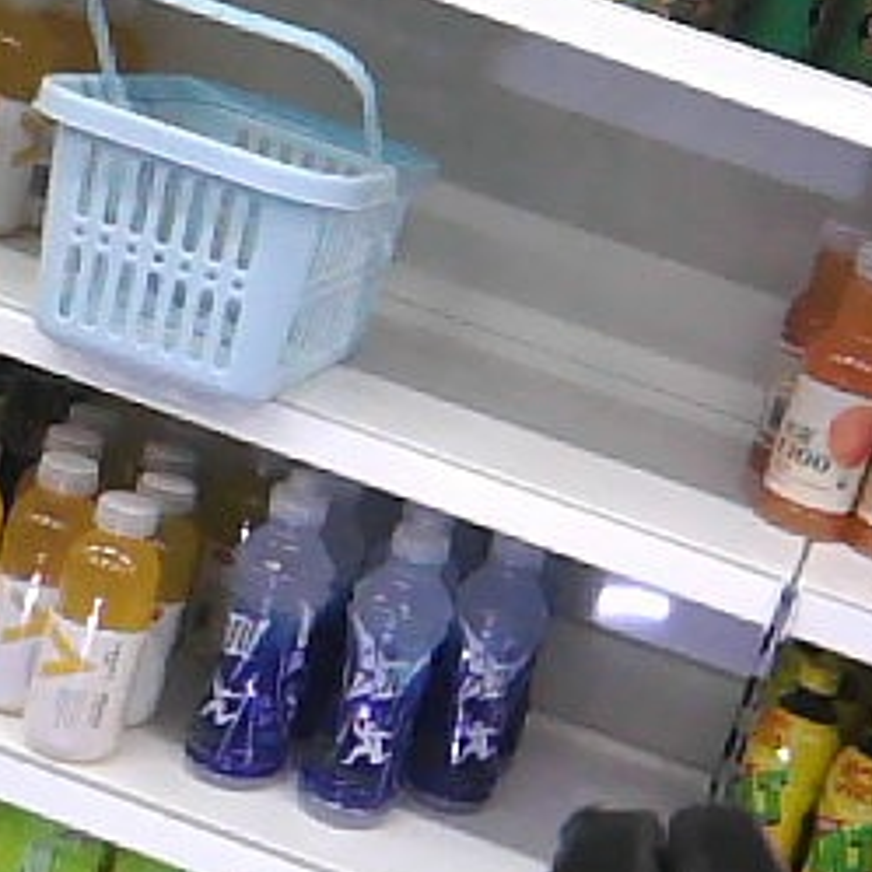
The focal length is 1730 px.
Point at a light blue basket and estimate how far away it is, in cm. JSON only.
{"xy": [222, 218], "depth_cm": 100.1}
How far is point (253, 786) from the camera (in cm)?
121.9
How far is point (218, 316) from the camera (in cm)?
101.9
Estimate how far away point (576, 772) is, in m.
1.40
